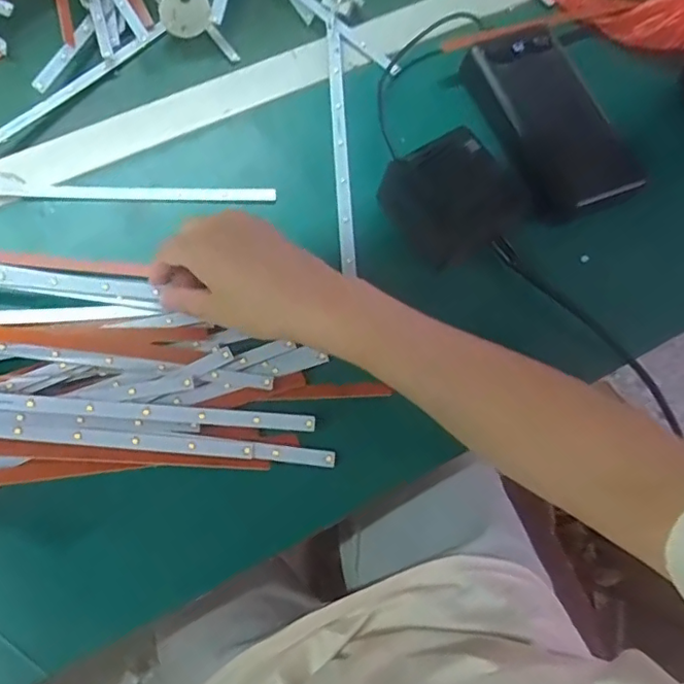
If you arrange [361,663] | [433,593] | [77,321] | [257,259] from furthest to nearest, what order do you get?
[433,593] > [361,663] > [77,321] > [257,259]

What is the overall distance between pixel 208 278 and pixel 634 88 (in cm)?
42.8

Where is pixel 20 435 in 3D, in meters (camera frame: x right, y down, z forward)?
(-0.185, 0.053, 0.309)

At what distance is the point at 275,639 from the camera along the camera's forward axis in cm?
42.3

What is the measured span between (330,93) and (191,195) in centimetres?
13.9

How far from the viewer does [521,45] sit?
49.3cm

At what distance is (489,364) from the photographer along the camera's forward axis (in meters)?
0.325

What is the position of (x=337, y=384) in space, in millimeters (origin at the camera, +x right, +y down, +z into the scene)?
(-4, 29, 382)

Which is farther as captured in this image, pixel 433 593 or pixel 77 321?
pixel 433 593

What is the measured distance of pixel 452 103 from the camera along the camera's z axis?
19.13 inches

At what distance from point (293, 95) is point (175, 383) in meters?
0.250

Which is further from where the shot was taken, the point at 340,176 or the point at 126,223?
the point at 340,176

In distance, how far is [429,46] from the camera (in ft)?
1.629

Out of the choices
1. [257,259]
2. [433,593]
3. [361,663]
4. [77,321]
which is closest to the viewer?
[257,259]

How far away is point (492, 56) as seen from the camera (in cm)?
49.0

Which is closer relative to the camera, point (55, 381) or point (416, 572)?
point (55, 381)

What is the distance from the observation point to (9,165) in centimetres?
41.1

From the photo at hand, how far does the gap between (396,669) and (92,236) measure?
371mm

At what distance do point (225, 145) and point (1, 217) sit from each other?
0.169 m

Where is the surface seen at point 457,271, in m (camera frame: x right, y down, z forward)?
(0.079, -0.047, 0.435)

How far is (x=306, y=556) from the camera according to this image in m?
0.644

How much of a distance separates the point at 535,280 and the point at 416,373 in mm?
150

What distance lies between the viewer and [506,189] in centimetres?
45.4
